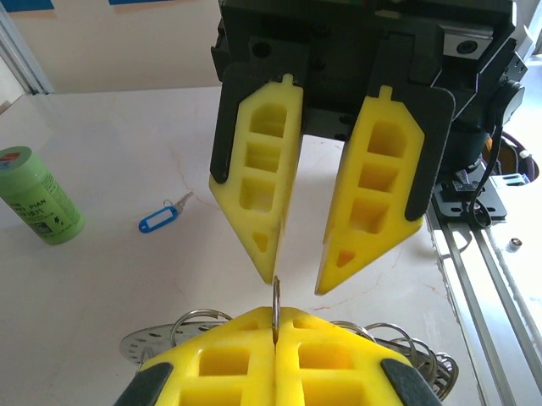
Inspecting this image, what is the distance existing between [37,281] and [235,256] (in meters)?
0.214

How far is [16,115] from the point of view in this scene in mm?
617

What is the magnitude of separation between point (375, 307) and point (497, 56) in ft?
0.804

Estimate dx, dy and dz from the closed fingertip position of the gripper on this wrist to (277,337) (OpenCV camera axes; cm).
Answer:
(0.0, -0.4, -1.9)

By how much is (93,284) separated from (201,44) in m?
0.499

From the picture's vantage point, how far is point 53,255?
37.5 cm

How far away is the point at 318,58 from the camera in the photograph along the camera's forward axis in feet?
0.375

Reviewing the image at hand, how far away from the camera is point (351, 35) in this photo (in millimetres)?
104

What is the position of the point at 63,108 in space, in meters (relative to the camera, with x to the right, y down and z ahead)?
(-0.388, -0.175, 0.614)

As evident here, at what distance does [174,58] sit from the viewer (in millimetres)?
671

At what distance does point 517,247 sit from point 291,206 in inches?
9.22

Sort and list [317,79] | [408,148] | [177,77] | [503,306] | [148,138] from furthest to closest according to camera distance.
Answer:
[177,77] → [148,138] → [503,306] → [317,79] → [408,148]

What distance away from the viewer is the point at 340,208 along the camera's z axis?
0.328ft

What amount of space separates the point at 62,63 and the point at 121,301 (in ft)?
2.018

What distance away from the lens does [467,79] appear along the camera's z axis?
0.123 metres

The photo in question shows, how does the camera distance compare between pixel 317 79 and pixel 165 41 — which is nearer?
pixel 317 79

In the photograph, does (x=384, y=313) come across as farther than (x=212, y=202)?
No

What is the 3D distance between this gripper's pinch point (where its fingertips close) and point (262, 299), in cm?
23.0

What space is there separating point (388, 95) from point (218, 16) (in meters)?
0.611

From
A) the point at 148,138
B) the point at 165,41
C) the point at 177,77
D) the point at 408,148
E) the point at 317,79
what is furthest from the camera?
the point at 177,77

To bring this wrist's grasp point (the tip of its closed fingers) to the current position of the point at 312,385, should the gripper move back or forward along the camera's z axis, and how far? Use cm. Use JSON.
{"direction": "back", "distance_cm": 3.5}

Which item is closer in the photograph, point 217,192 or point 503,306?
point 217,192

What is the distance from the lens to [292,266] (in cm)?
33.8

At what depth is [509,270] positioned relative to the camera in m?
0.313

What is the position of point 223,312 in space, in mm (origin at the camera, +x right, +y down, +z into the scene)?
(-45, 102, 309)

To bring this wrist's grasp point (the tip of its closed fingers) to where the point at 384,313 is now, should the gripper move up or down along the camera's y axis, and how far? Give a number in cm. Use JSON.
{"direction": "down", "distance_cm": 6.4}

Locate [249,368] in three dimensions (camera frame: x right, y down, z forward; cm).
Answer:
(-0.4, 3.2, 6.4)
